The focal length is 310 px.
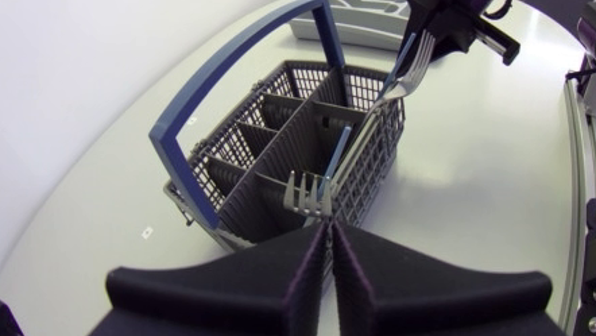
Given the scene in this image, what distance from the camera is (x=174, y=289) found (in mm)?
41

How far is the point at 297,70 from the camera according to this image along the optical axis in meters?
0.38

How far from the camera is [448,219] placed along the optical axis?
30.2 centimetres

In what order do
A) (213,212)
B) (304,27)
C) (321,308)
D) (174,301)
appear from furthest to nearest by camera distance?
(304,27)
(321,308)
(213,212)
(174,301)

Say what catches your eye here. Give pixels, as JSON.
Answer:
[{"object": "organizer", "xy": [355, 8]}]

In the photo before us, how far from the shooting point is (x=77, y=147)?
594 mm

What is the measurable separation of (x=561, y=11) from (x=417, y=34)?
6.818ft

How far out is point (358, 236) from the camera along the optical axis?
0.09 metres

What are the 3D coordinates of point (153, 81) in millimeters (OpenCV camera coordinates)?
(-389, -220, 724)

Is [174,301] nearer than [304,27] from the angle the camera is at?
Yes

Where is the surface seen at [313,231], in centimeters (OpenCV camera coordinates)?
(0.5, 1.9, 9.2)

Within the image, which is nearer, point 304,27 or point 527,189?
point 527,189

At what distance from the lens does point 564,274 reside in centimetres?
21.3

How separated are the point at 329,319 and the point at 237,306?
266 millimetres

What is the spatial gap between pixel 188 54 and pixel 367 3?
20.18 inches

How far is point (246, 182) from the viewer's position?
0.26 metres

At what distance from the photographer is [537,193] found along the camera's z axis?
0.28 meters

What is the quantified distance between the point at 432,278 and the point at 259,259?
0.121 ft
